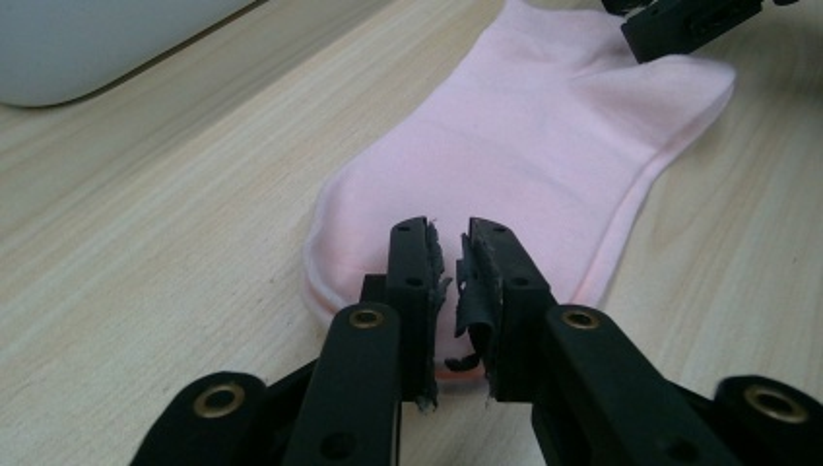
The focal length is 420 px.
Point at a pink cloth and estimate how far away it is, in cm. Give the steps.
Position in the image: (540, 140)
Edges: (408, 118), (620, 254)
Apparent span = sqrt((620 - 408)^2 + (254 - 118)^2) = 252 px
Real span: about 9.0 cm
Depth = focal length * real span / apparent span = 420 * 9.0 / 252 = 15.0 cm
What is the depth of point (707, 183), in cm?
16.0
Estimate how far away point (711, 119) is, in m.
0.168
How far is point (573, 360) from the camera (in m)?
0.061
